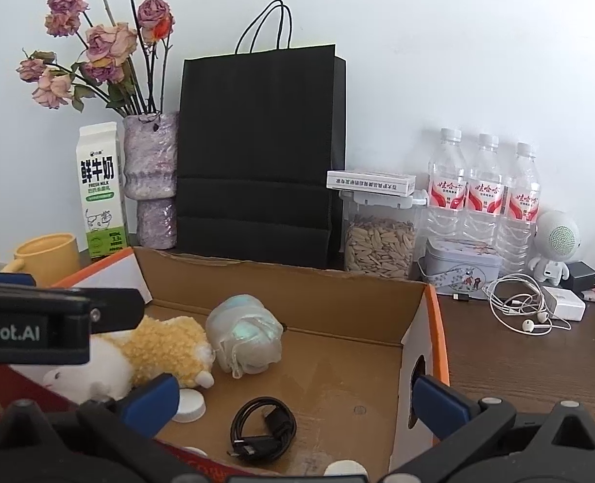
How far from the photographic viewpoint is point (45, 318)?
0.10 metres

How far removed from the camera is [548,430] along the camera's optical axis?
0.193ft

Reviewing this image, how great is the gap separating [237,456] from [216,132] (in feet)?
1.47

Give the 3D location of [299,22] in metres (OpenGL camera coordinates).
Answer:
(0.003, 0.379, -0.538)

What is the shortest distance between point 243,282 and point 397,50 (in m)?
0.44

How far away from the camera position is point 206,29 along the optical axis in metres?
0.58

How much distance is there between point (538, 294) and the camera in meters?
0.41

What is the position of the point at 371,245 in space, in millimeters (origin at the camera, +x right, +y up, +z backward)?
(100, -5, -485)

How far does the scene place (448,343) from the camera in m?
0.34

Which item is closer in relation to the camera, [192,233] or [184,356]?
[184,356]

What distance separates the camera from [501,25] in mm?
444

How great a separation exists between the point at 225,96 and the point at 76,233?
571 millimetres

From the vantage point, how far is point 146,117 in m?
0.52

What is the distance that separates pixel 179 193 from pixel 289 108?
0.22m

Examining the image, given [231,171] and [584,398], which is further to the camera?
[231,171]

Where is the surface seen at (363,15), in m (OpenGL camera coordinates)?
(0.106, 0.379, -0.507)

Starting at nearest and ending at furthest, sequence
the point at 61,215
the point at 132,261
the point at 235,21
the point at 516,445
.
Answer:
the point at 516,445, the point at 132,261, the point at 235,21, the point at 61,215

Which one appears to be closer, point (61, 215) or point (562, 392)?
point (562, 392)

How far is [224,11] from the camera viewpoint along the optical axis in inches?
22.15

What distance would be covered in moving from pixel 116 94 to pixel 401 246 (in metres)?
0.53

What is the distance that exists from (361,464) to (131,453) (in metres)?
0.18

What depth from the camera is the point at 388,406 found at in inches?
9.76

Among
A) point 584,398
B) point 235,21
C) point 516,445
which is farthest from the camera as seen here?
point 235,21
